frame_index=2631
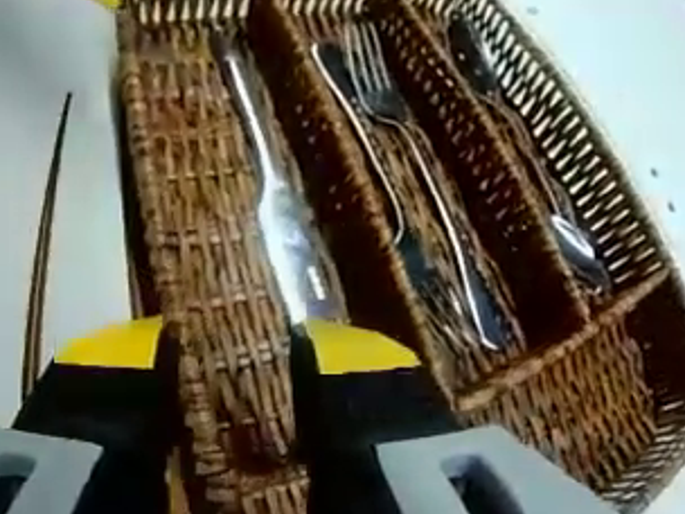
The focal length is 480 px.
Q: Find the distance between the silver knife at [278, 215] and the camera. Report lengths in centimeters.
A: 21.9 cm
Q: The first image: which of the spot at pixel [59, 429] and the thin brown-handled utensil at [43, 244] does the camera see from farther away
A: the thin brown-handled utensil at [43, 244]
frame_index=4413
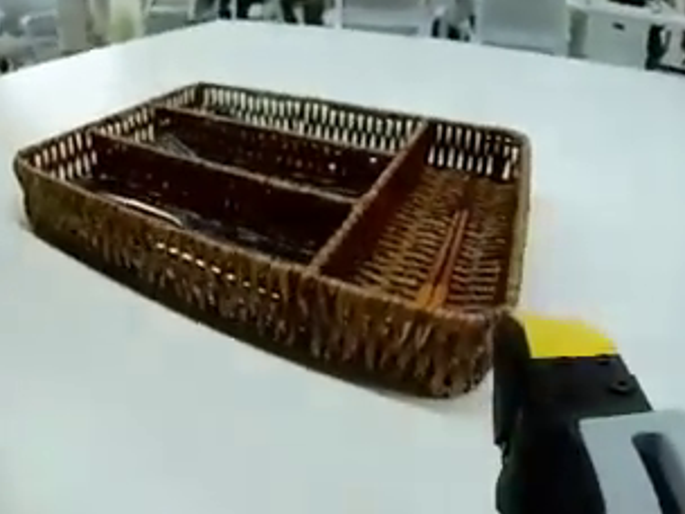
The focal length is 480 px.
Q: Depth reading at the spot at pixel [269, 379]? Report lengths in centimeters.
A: 23.5 cm
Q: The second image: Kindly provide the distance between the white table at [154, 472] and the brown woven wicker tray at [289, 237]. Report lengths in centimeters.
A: 17.6 cm
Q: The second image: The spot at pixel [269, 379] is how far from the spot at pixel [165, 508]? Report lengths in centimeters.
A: 8.5 cm
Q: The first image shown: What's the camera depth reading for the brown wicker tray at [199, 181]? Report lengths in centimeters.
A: 21.3 cm
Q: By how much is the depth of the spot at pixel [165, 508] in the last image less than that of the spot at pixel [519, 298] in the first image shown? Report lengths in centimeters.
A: 6.1 cm
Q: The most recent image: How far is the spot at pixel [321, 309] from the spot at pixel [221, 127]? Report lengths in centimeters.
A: 23.8 cm
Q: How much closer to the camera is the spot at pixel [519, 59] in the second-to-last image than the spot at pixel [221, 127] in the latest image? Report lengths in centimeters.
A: 10.8 cm
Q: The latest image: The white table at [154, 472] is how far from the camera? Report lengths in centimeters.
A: 18.3 cm
